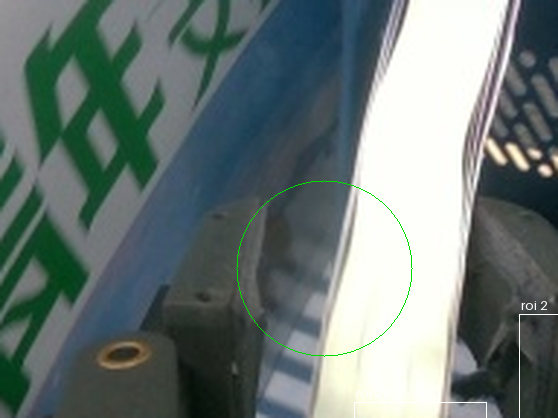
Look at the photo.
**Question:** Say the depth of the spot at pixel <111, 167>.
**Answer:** 15.2 centimetres

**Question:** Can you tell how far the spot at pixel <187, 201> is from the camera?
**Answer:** 18.9 centimetres

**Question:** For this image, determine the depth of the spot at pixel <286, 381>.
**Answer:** 32.8 centimetres

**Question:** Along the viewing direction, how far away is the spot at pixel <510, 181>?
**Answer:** 31.3 centimetres

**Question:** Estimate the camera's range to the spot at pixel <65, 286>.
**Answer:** 15.0 centimetres

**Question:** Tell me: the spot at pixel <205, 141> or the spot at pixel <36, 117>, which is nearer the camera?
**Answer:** the spot at pixel <36, 117>

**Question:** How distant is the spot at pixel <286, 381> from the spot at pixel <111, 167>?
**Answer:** 20.7 centimetres

